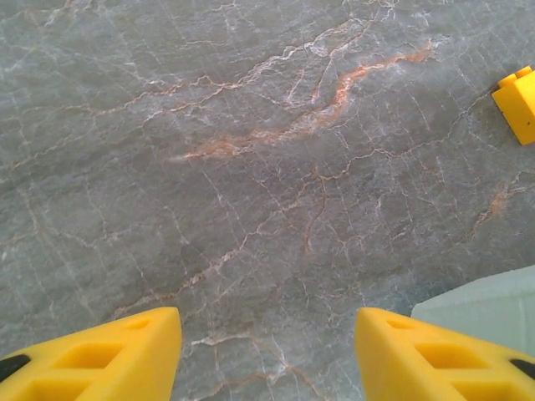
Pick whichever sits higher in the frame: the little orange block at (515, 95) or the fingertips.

the little orange block at (515, 95)

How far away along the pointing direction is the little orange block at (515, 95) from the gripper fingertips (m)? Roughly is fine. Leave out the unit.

0.14

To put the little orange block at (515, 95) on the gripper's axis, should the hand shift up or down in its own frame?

up

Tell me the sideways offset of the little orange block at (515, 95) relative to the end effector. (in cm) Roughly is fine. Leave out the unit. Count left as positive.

-15

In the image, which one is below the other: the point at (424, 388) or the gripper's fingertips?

the point at (424, 388)

